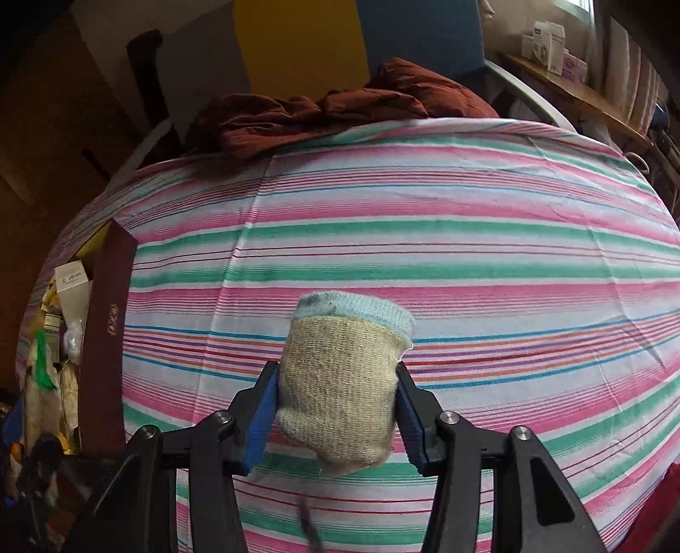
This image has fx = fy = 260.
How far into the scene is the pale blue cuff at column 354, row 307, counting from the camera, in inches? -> It's about 4.2 inches away.
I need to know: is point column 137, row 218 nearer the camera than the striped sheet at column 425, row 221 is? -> no
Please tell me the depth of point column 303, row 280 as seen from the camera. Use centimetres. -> The depth is 19.7 centimetres.
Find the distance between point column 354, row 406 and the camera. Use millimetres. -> Looks like 91 millimetres.
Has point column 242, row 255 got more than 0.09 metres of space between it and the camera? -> yes
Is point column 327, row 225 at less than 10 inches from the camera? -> yes
